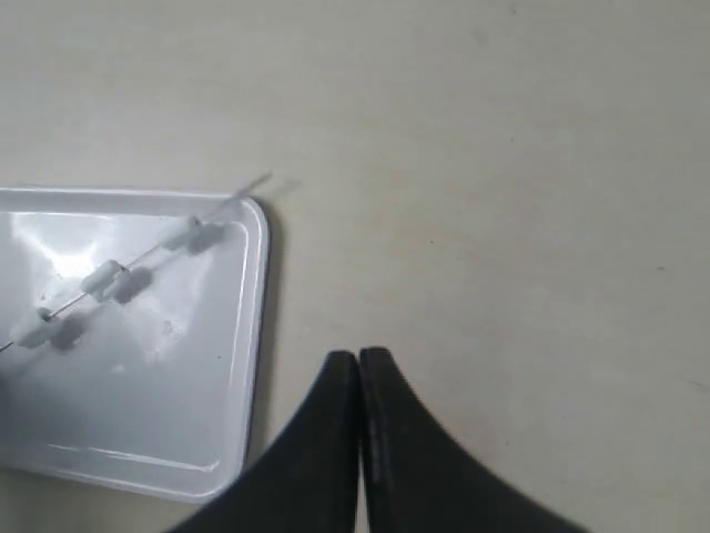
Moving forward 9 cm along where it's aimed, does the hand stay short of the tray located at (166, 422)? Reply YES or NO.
YES.
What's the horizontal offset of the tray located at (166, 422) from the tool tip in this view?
12.0 cm left.
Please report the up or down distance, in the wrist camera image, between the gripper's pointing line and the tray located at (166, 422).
16.0 cm down.
